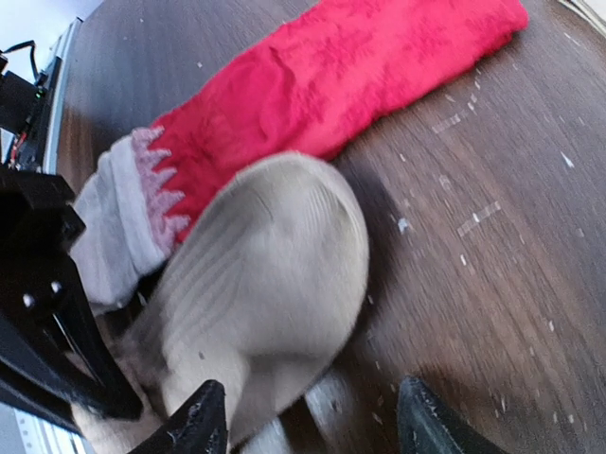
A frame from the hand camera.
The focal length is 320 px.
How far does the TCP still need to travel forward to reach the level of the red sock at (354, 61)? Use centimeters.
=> 8
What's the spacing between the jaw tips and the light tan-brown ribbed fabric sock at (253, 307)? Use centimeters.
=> 4
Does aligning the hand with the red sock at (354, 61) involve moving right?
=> yep
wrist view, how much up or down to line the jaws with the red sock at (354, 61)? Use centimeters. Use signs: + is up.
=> 10
